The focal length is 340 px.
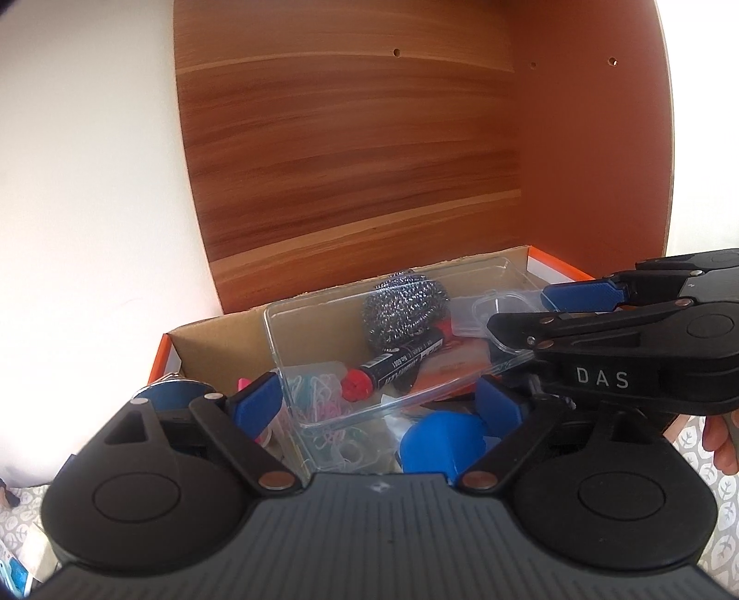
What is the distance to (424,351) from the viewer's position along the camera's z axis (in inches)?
6.83

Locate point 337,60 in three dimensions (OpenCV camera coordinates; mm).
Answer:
(-28, -164, 195)

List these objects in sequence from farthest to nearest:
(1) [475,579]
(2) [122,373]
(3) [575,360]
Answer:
(2) [122,373] → (3) [575,360] → (1) [475,579]

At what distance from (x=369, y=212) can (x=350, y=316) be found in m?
0.093

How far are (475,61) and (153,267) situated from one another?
31.1cm

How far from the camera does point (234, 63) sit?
16.3 centimetres

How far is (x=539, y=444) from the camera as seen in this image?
6.8 centimetres

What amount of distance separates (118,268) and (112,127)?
9.3 centimetres

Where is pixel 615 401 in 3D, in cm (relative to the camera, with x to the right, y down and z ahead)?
(7.1, 3.1, 8.2)

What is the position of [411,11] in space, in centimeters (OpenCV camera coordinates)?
(2.6, -23.0, 20.3)

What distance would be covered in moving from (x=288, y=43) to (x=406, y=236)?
0.175m

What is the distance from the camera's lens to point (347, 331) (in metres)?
0.192

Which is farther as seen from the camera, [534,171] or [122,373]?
[534,171]

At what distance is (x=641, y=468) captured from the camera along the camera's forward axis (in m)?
0.049

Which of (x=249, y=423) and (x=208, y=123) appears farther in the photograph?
(x=208, y=123)

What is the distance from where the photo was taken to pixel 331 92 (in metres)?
0.203

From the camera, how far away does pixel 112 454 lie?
5.3cm

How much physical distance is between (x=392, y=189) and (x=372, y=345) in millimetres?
129

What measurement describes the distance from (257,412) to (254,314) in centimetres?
10.1

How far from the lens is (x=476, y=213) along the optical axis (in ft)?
1.011

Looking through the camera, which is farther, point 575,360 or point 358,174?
point 358,174

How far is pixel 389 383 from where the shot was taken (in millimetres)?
152

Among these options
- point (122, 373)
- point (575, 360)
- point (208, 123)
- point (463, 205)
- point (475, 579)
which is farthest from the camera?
point (463, 205)
